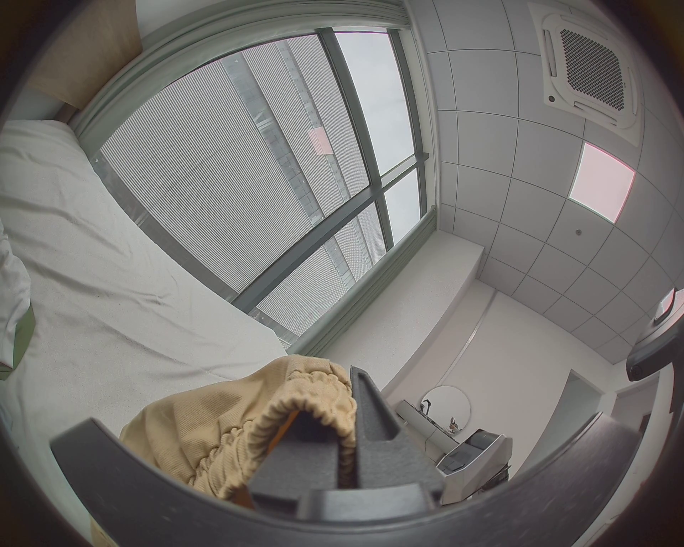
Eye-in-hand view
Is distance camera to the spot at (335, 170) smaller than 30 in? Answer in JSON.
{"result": false}
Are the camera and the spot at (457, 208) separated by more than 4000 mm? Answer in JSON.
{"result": false}
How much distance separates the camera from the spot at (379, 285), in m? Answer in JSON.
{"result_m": 2.140}
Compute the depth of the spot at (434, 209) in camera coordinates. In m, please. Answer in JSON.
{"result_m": 2.313}
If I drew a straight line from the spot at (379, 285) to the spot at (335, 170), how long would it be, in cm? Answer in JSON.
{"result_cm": 134.5}
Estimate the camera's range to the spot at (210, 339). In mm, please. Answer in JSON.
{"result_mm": 614}
